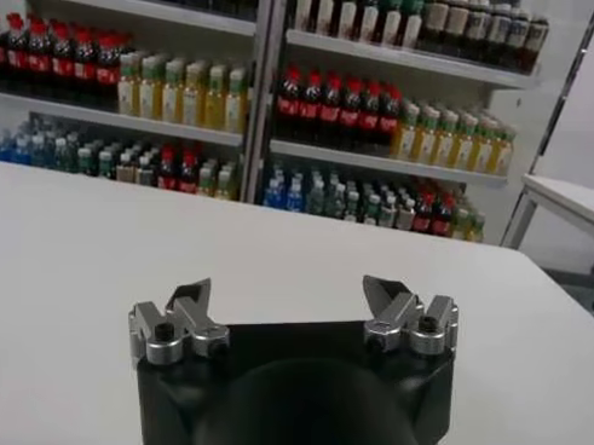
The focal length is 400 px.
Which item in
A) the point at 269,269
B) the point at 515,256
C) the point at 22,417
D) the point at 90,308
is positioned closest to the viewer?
the point at 22,417

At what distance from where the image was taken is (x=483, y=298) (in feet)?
1.65

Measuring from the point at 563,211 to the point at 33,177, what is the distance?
126.7cm

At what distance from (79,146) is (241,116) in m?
0.62

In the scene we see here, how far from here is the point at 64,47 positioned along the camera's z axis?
129.2 cm

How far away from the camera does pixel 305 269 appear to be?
0.49 metres

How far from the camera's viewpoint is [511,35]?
1319 mm

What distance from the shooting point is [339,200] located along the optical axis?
58.32 inches

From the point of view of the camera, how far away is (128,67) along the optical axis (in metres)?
1.32

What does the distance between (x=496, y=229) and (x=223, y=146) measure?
1.21 metres

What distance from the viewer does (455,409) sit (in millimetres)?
325

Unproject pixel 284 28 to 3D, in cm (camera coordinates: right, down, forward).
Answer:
(-3.7, -59.6, 123.5)

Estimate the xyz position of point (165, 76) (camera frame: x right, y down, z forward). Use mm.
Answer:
(-448, -495, 1363)

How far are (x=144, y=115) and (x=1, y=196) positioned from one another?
0.92m

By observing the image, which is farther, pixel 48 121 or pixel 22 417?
pixel 48 121

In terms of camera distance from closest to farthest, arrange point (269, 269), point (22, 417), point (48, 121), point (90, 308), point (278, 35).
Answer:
point (22, 417) < point (90, 308) < point (269, 269) < point (278, 35) < point (48, 121)

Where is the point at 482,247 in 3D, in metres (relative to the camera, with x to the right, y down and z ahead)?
(0.303, 0.041, 0.654)

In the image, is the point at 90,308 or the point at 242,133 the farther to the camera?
the point at 242,133

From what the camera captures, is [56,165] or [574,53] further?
[56,165]

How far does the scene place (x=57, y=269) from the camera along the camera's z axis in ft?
1.31

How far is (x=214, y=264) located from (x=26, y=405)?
0.754 feet

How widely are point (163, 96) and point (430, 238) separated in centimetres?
106.8

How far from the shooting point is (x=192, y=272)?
0.44 m
